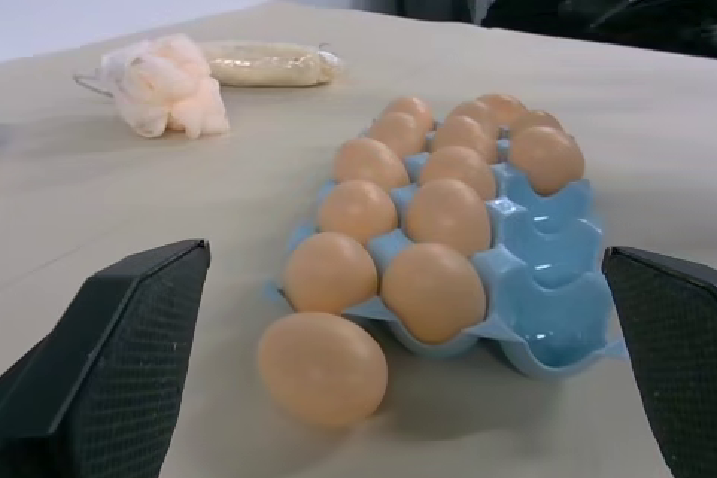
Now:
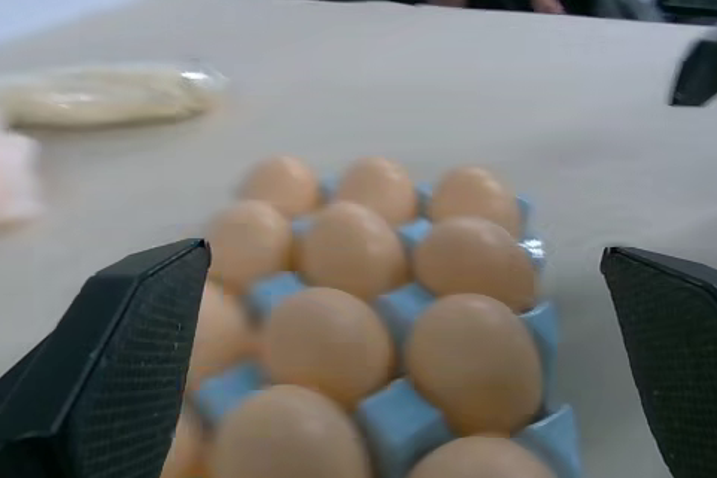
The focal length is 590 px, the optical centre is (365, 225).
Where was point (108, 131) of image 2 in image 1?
[262, 87]
